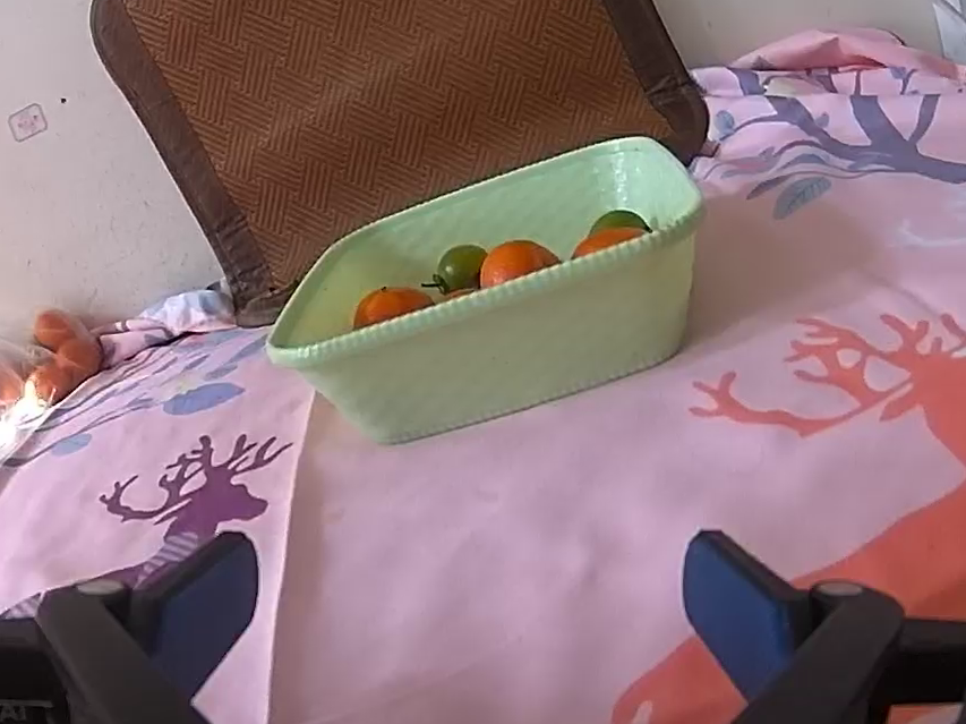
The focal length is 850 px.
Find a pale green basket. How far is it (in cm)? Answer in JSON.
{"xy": [557, 331], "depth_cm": 28.1}
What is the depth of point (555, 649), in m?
0.198
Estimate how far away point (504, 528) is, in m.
0.246
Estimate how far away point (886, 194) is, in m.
0.354
